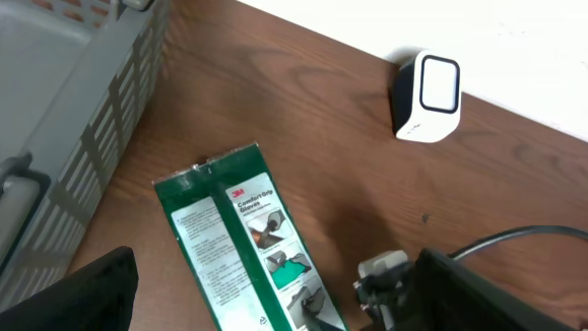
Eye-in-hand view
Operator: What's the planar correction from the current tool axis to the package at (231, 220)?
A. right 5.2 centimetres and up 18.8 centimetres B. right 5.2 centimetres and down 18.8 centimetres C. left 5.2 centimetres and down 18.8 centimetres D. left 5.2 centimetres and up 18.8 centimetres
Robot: C.
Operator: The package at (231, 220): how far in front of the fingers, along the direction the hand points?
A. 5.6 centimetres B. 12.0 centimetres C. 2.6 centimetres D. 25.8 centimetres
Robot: D.
